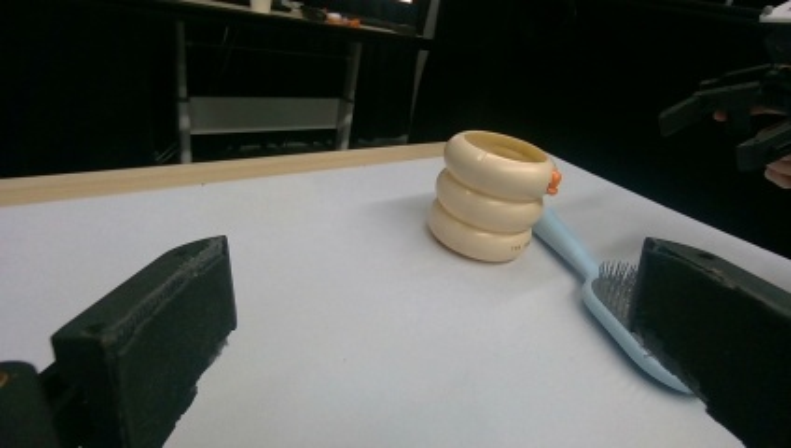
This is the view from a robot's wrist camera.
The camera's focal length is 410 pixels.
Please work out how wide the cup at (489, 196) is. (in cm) 9.7 centimetres.
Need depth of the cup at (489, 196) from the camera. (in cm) 34.5 centimetres.
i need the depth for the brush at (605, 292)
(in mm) 337 millimetres.
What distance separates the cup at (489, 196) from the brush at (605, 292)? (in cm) 12.5 centimetres.
